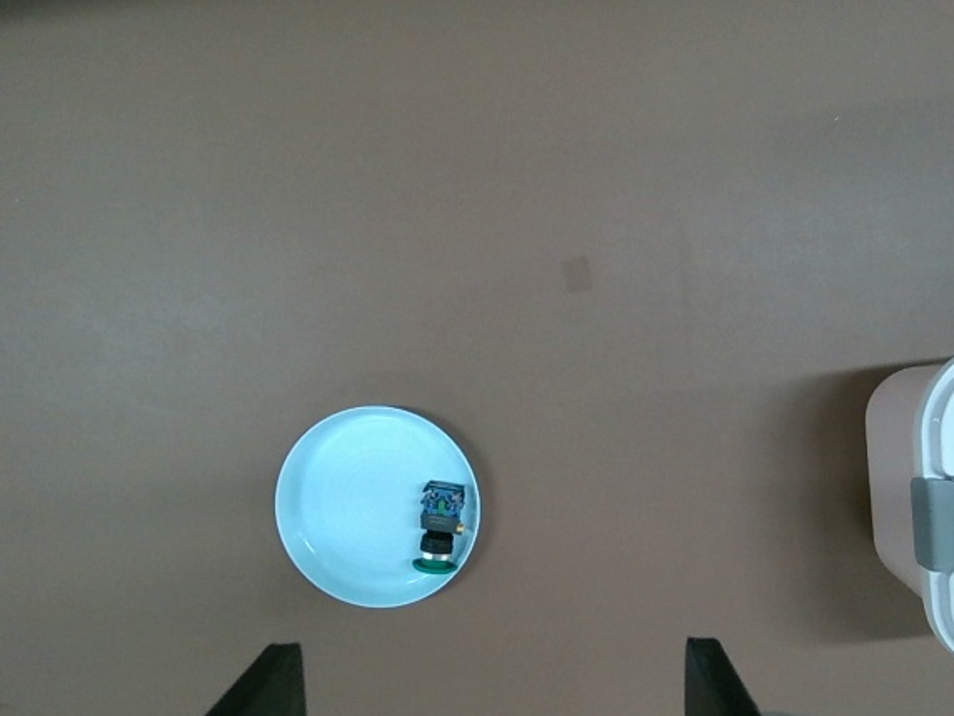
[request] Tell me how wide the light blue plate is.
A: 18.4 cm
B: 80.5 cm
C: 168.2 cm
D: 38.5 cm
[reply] A
